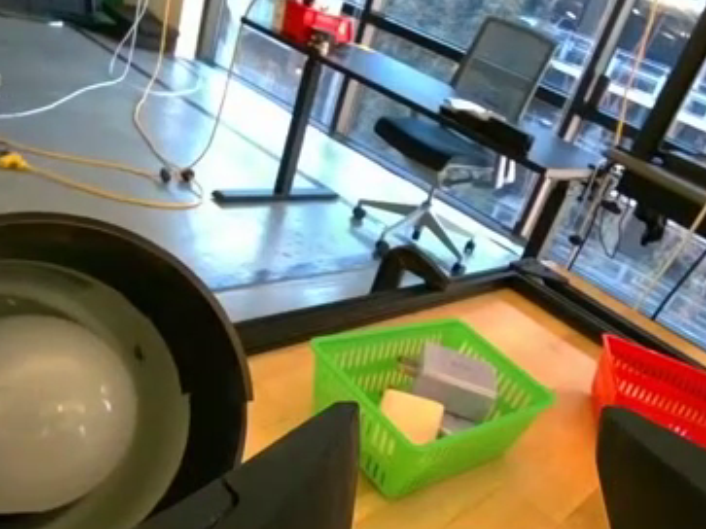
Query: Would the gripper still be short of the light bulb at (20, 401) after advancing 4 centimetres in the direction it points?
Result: yes
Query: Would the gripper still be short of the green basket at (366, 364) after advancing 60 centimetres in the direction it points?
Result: no
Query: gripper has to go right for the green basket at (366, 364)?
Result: no
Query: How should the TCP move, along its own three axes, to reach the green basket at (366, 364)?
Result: 4.8 centimetres to the left, then 12.8 centimetres down, then 31.9 centimetres forward
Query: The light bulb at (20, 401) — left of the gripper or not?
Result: yes
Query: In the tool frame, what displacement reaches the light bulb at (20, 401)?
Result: 11.8 centimetres to the left, then 2.3 centimetres down, then 5.5 centimetres forward
